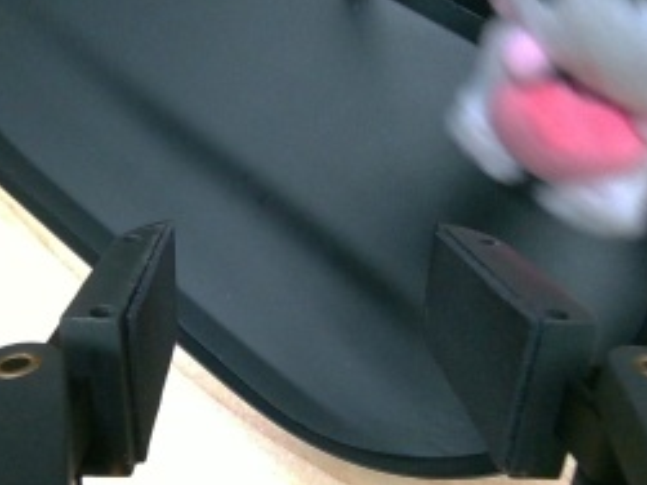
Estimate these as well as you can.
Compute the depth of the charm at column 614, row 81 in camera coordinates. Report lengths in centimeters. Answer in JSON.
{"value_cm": 10.6}
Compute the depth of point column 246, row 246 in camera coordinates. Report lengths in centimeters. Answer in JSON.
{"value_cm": 18.8}
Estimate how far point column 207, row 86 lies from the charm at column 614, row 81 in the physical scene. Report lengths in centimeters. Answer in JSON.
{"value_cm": 14.0}
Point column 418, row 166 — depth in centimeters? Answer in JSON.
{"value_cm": 19.3}
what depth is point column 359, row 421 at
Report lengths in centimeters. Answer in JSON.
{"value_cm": 17.3}
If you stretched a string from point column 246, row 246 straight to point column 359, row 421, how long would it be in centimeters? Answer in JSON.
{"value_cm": 6.7}
